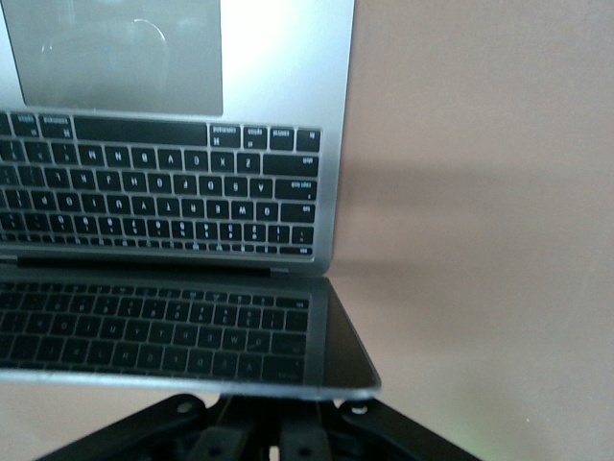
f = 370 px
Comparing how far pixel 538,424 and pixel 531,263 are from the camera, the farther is pixel 538,424.
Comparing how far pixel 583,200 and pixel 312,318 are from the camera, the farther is pixel 583,200.
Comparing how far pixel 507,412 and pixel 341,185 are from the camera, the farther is pixel 507,412.
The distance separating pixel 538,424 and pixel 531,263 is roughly 8.0 inches.
